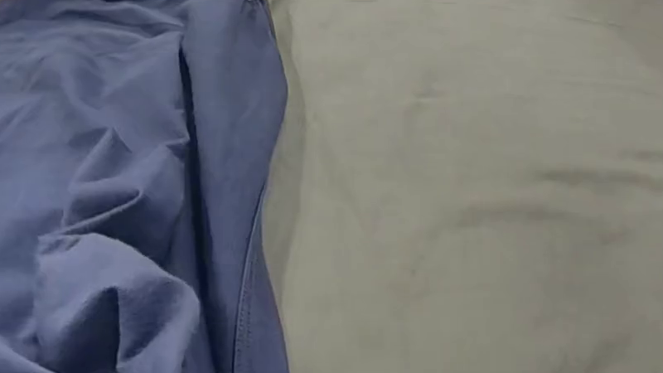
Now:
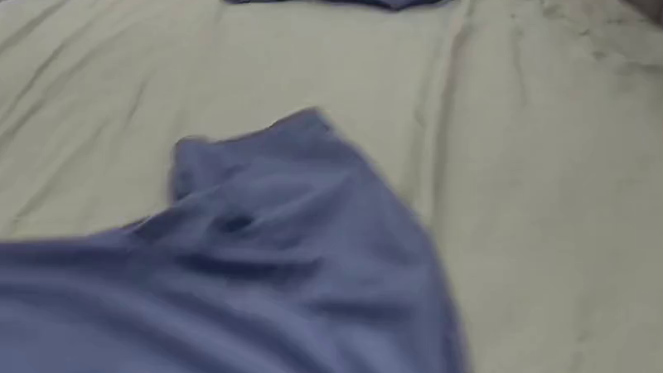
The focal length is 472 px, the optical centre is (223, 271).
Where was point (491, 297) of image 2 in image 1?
[317, 66]
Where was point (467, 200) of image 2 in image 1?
[306, 9]
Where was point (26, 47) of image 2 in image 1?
out of view
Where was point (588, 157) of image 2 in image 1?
out of view
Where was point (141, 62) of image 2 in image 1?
out of view
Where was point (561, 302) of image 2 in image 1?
[399, 71]
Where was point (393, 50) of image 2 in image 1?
out of view
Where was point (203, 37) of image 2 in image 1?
out of view
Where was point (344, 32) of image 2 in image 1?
out of view
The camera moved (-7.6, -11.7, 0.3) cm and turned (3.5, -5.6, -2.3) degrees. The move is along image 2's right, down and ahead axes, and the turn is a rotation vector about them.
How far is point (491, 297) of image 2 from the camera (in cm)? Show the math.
Match in image 1: (317, 66)
Lens distortion: too large to triangulate
Estimated depth ≈ 25.3 cm
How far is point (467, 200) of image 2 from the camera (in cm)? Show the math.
Match in image 1: (306, 9)
Lens distortion: too large to triangulate
Estimated depth ≈ 30.6 cm
